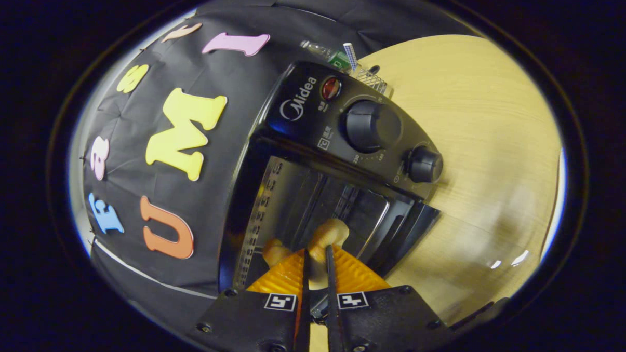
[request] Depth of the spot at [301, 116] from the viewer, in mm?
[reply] Maybe 85 mm.
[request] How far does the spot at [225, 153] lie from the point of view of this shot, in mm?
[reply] Approximately 524 mm.
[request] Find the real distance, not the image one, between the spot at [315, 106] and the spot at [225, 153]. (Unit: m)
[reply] ~0.536 m
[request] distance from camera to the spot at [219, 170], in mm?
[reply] Its depth is about 530 mm.
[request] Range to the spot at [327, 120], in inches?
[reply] Roughly 3.6 in.
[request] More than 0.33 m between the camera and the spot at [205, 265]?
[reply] Yes
